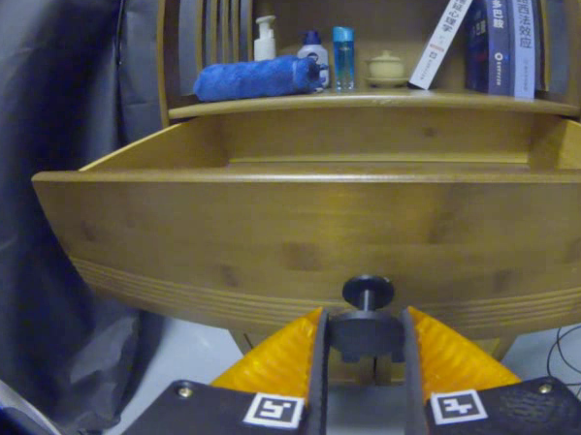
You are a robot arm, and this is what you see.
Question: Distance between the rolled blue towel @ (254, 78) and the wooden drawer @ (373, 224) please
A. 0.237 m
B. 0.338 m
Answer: B

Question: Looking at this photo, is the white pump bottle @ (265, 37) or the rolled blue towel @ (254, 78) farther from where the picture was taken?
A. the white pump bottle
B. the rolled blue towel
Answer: A

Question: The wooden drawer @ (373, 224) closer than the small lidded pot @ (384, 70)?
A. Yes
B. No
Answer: A

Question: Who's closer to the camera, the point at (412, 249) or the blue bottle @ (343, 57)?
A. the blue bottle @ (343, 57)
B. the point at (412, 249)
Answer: B

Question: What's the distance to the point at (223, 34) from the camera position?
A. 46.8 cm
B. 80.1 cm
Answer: A

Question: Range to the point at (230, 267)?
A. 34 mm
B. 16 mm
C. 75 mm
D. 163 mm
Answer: D

